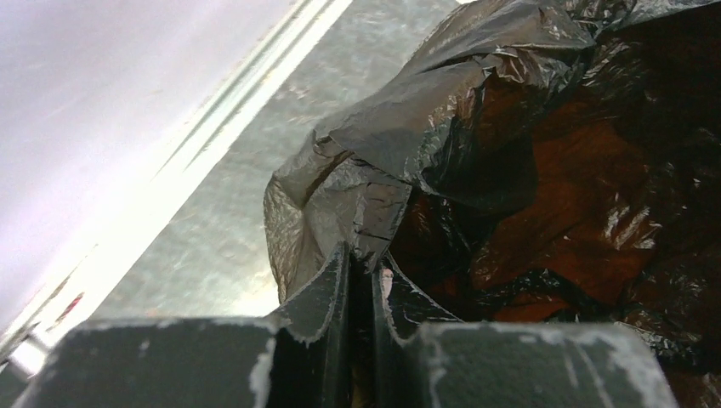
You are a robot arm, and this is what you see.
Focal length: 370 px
The 3D distance between the spot at (172,231) and the spot at (331,172) comes to 33.7 centimeters.
Comparing the spot at (371,65) and the spot at (152,304), the more distant object is the spot at (371,65).
The spot at (286,221) is at a depth of 17.3 centimeters.
